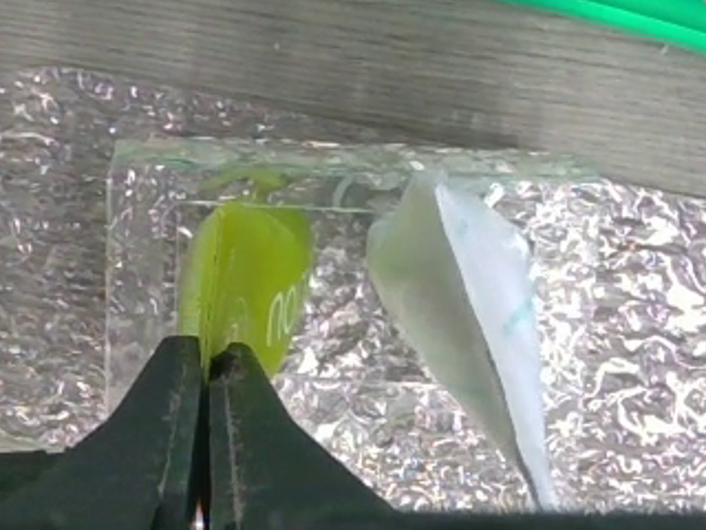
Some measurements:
measured depth of pixel (67, 232): 28.2 centimetres
pixel (56, 403) distance from lens: 29.1 centimetres
pixel (239, 403) camera range: 11.3 centimetres
pixel (327, 420) camera distance: 28.9 centimetres
d(pixel (660, 71), pixel (78, 497)): 23.2 centimetres
range to pixel (665, 365): 28.7 centimetres
